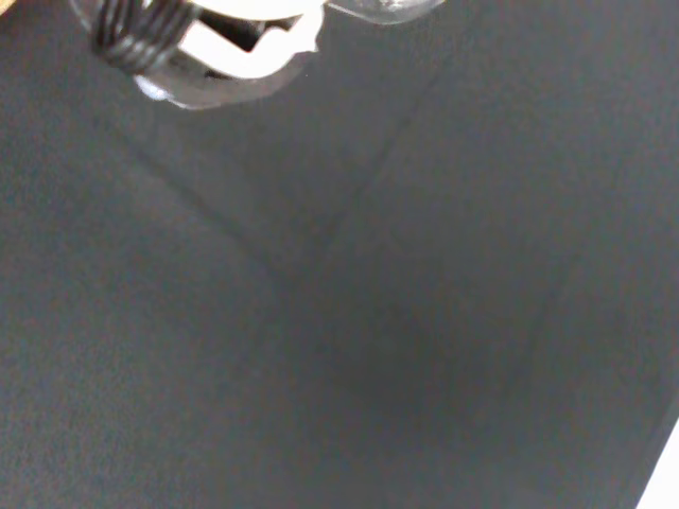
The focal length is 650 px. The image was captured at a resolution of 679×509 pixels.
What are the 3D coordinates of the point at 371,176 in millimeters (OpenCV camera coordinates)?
(18, -50, 406)

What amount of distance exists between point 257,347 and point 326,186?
4.09 inches

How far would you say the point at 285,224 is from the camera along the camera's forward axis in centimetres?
37.5

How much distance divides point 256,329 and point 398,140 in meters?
0.15

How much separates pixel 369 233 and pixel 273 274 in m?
0.07

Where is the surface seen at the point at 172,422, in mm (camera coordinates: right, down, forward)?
(-92, 91, 354)

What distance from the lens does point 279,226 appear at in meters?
0.37

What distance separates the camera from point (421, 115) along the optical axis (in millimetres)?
422

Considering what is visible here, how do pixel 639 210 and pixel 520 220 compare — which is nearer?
pixel 520 220

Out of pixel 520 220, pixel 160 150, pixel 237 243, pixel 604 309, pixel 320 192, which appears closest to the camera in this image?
pixel 160 150

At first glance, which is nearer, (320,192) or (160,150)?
(160,150)

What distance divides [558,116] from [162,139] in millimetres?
314

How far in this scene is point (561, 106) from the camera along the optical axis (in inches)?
19.72

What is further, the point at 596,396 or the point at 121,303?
the point at 596,396

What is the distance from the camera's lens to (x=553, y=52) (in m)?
0.48

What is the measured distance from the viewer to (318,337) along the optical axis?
402 mm

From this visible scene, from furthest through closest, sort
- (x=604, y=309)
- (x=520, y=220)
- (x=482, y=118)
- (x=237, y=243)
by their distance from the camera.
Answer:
1. (x=604, y=309)
2. (x=520, y=220)
3. (x=482, y=118)
4. (x=237, y=243)

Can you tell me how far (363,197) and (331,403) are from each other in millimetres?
134

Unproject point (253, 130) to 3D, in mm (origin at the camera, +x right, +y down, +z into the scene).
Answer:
(-49, -68, 354)

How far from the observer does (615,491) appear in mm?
644

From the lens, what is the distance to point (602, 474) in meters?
0.62

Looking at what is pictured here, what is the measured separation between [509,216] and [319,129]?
0.597ft

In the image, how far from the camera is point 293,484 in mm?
409
